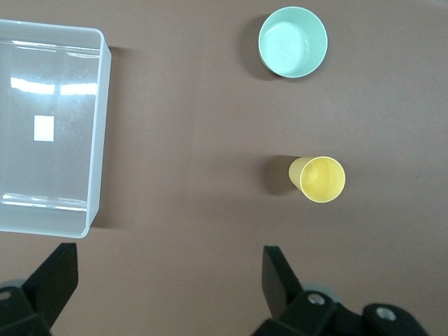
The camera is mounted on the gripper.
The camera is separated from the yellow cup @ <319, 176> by 57.9 cm.
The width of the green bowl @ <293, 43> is 11.7 cm.
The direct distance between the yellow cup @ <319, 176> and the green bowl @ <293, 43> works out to 25.1 cm.
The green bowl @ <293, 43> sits 58.0 cm from the camera.
